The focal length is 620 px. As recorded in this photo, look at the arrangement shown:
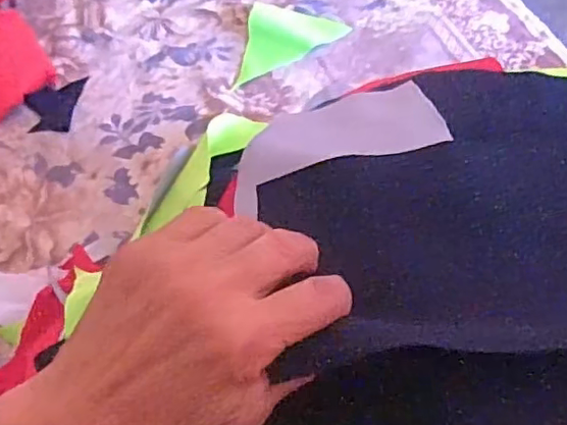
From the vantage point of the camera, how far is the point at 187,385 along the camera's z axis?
0.21 metres

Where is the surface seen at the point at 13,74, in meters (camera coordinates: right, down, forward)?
(-0.359, -0.182, 0.858)

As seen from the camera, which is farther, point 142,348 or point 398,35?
point 398,35

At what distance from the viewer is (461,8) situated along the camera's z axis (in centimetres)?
90.8

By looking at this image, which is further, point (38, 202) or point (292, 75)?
point (292, 75)

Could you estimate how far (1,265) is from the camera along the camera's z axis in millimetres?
700

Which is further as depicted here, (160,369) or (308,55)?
(308,55)

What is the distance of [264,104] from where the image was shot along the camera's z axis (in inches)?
33.15

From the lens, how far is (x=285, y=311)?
0.744 feet

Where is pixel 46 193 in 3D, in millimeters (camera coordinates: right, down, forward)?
(-286, -22, 767)

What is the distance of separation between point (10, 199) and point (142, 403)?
607mm

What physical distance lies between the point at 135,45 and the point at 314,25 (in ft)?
0.87

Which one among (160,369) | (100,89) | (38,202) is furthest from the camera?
(100,89)

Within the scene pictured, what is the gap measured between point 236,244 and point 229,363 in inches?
1.91

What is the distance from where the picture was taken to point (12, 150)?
32.00 inches

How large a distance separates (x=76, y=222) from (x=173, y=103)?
0.693 feet

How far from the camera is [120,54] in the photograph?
919 millimetres

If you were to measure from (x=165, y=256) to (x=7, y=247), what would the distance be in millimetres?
555

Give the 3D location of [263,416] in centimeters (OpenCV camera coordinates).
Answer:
(-0.8, 7.9, 23.5)

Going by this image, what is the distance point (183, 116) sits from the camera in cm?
82.6

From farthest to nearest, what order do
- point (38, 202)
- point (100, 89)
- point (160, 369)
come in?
point (100, 89) > point (38, 202) > point (160, 369)

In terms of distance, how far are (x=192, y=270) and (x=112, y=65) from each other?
29.22 inches

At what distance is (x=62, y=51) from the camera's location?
92.4cm
